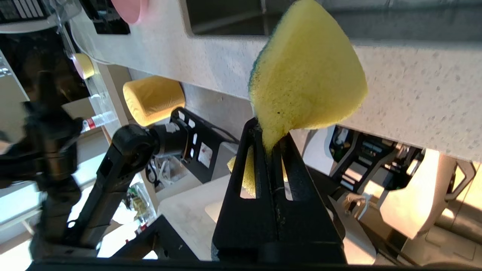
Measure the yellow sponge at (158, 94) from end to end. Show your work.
Real size ≈ 51.8 cm
Edge pixels: (128, 107), (180, 86)
Size in the image = √((180 - 128)² + (107 - 86)²) = 56 px
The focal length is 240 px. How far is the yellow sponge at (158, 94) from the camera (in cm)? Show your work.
Distance = focal length × real size / size in the image = 240 × 51.8 / 56 = 222.0 cm
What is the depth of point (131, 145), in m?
0.518
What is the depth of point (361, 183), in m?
0.871
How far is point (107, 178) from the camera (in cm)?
50.0
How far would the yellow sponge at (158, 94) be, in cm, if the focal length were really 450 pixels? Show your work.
Distance = focal length × real size / size in the image = 450 × 51.8 / 56 = 416.2 cm
